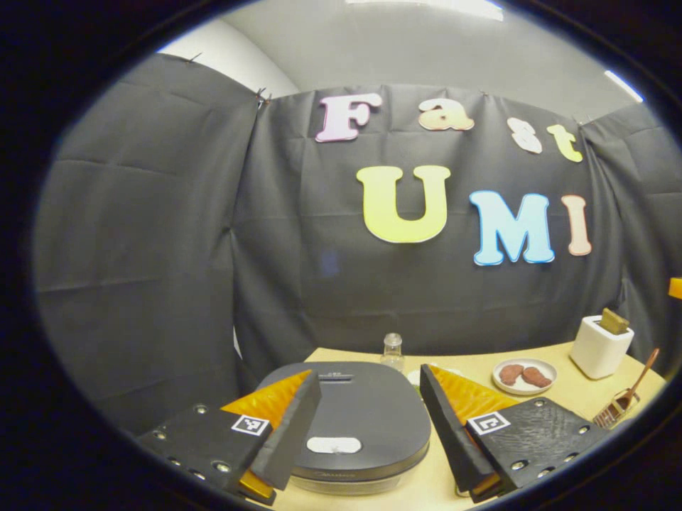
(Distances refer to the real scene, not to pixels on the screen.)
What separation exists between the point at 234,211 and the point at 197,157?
0.342 metres

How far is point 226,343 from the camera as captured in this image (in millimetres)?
819

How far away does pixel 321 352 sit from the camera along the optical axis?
0.824 meters

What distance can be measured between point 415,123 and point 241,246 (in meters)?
0.974

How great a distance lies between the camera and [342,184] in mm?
844

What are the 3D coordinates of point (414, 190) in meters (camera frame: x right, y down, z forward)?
(0.268, -0.276, 0.779)

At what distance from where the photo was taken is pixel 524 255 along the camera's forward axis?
25.93 inches

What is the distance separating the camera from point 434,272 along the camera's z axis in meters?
0.751

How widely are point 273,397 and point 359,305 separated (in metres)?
0.727

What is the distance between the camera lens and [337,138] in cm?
86.9

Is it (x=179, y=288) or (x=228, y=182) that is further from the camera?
(x=228, y=182)

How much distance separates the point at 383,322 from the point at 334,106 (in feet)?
3.699

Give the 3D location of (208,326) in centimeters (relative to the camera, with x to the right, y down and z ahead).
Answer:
(-54.0, 31.6, 75.9)

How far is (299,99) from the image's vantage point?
3.074ft

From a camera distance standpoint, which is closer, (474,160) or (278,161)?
(474,160)

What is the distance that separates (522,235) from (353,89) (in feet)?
3.728

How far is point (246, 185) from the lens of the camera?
94.1 centimetres

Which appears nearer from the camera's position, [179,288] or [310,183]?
[179,288]

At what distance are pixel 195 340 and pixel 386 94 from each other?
149.4 cm

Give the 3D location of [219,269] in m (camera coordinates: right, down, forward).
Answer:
(-0.509, 0.063, 0.854)

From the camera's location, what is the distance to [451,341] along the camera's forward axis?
72.0 centimetres
